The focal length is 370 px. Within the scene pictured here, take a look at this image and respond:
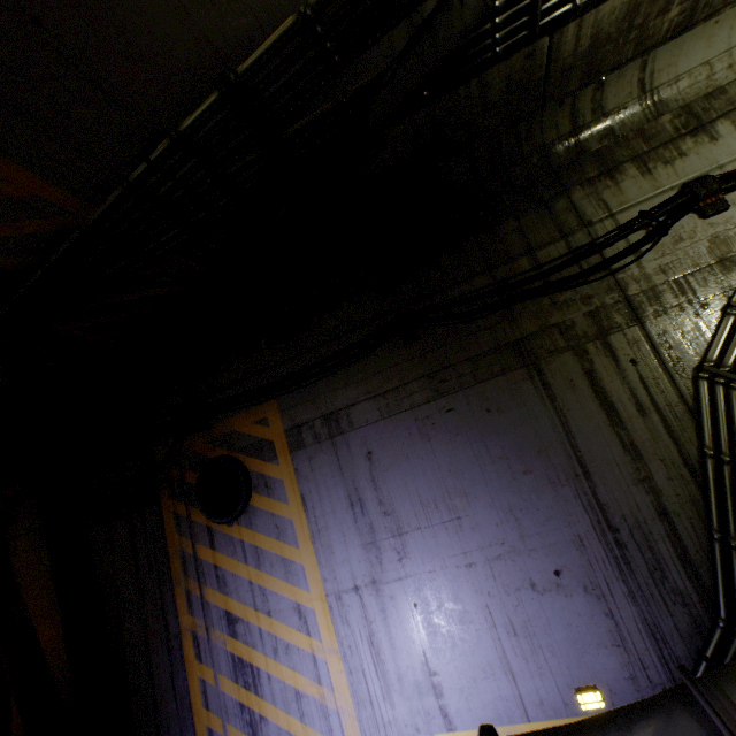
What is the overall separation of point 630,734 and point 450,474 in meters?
2.06

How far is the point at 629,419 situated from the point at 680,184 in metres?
2.30

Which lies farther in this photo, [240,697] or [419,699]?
[240,697]

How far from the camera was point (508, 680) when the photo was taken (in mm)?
3332

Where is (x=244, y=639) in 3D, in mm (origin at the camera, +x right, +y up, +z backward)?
(-1429, -3144, -4254)

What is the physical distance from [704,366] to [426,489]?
2.70 m

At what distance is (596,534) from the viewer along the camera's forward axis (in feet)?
10.8

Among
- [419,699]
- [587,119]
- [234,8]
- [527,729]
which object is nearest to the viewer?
[234,8]

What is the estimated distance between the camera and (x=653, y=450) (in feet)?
10.7

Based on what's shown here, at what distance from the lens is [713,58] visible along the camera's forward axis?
3504mm

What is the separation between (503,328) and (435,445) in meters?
1.42

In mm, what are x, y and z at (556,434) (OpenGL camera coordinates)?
(1801, -633, -3525)

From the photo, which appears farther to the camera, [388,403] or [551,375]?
[388,403]

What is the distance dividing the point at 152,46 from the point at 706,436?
194 inches

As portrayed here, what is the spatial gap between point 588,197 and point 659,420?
7.54 ft

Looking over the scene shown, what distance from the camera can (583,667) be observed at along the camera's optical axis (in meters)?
3.17

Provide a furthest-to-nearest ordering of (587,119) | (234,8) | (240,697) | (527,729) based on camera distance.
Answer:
(240,697) → (587,119) → (527,729) → (234,8)

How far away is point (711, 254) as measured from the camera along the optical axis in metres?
3.34

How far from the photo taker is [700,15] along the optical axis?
3.22 meters

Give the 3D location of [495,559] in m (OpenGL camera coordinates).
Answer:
(1.22, -1.84, -3.53)

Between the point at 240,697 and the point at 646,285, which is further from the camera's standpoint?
the point at 240,697

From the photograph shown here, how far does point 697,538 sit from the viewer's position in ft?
10.0

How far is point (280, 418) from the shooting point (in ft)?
15.0
